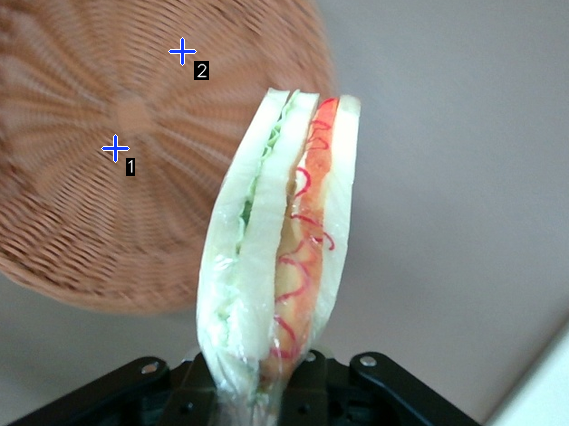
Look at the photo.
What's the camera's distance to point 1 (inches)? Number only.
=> 11.0
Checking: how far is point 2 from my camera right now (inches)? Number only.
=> 10.4
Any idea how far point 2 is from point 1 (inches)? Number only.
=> 3.6
